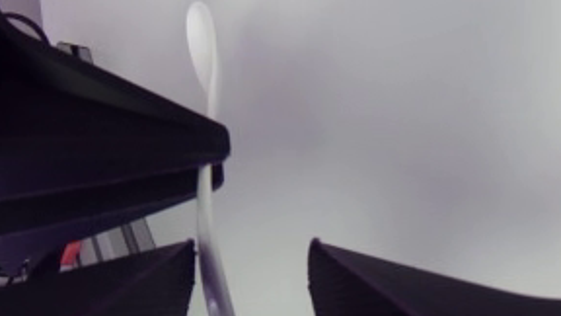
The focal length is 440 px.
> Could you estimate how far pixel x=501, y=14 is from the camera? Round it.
16 cm
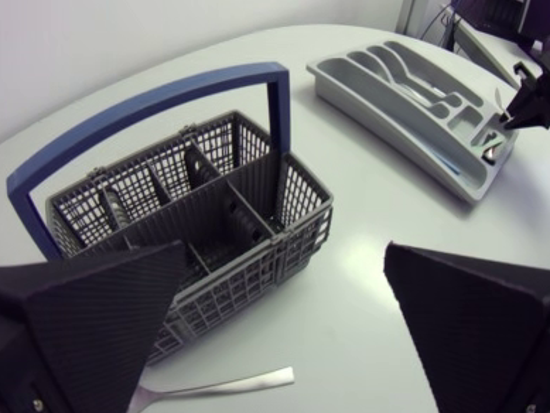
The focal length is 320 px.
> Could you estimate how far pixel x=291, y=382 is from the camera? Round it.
28 cm
